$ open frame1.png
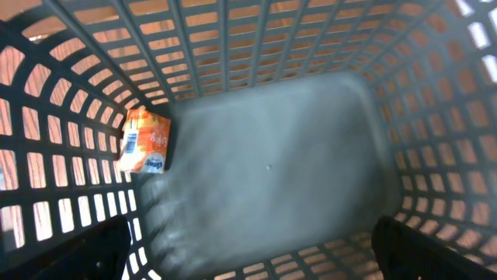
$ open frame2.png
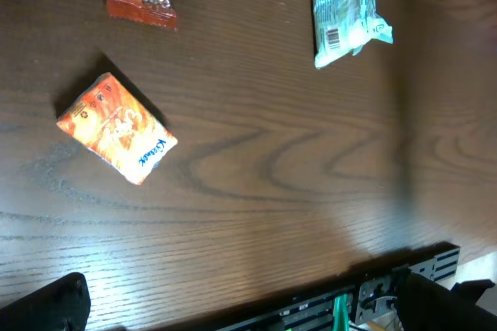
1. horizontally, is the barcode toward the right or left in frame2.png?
right
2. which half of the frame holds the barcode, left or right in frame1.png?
left
